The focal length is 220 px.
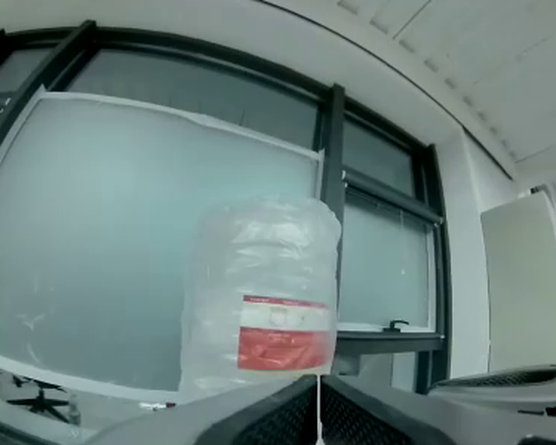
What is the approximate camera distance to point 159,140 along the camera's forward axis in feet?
3.148

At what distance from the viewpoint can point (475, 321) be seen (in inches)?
33.25

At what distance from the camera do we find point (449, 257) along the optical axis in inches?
44.91

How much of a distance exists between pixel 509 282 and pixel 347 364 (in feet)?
3.178

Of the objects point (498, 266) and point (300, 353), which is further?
point (498, 266)

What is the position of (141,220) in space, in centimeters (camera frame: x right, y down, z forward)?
(-52.2, -2.3, 82.5)

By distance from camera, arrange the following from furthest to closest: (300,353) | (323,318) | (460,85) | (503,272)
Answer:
1. (460,85)
2. (503,272)
3. (323,318)
4. (300,353)

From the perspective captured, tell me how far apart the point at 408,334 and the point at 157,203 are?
1.288 m

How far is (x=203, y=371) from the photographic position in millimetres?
240

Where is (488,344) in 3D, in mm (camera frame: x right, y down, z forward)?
(1069, 587, 721)

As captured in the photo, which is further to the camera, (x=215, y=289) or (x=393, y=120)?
(x=393, y=120)

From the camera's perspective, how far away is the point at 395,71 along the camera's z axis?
3.958 ft

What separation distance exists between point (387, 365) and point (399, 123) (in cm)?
170.3

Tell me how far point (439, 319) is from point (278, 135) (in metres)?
1.417

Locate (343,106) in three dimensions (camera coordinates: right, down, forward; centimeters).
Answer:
(37.3, -72.6, 130.1)

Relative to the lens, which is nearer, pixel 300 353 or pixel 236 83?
pixel 300 353

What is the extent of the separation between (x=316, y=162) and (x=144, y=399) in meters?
1.291

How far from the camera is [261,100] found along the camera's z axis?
52.14 inches

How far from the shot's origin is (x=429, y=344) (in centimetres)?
92.4

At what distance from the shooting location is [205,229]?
33.0 cm

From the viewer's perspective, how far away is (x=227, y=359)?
24.2 cm

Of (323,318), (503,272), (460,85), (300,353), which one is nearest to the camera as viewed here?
(300,353)

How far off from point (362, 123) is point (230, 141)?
96.7 cm
